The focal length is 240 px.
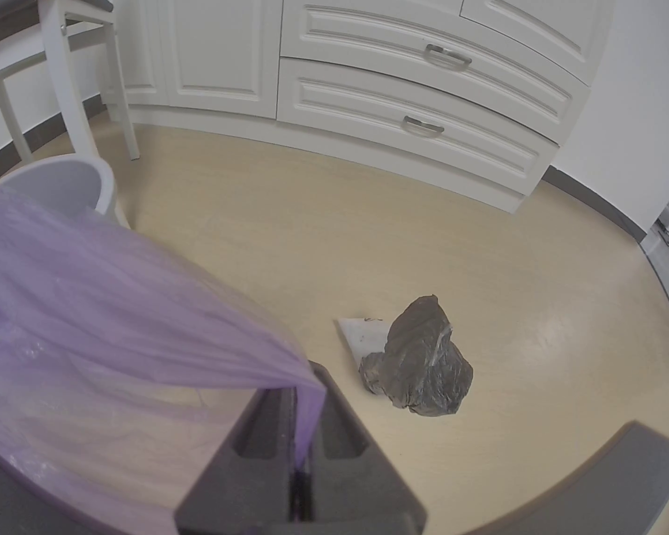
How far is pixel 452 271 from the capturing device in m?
0.48

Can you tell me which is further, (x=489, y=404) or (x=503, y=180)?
(x=503, y=180)

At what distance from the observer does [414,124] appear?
56.0 centimetres

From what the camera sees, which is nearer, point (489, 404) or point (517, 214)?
point (489, 404)

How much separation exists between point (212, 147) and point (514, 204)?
3.137 ft

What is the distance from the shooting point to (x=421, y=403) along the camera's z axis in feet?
0.65

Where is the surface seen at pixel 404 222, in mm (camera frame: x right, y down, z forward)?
(162, -100, 552)

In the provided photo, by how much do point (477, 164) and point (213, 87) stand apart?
79.6 centimetres

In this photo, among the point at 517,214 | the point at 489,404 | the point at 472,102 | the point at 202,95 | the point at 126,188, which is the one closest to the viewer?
the point at 489,404

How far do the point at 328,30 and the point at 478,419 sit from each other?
0.80 metres

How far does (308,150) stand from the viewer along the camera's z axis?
26.93 inches

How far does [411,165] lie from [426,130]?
0.369 feet

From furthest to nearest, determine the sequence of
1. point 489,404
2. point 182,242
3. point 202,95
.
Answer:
point 202,95 > point 182,242 > point 489,404

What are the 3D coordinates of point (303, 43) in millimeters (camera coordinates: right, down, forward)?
(-54, -532, 435)

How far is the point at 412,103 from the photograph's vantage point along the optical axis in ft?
1.70

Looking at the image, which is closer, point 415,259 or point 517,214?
point 415,259

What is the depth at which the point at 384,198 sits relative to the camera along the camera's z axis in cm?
59.8

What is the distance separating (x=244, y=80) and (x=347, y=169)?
389 mm

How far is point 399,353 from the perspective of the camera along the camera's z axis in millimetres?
225

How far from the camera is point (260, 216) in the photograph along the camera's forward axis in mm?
469

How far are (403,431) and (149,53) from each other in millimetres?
1101

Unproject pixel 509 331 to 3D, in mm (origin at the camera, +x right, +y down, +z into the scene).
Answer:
(337, 127, 420)

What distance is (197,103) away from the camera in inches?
22.86
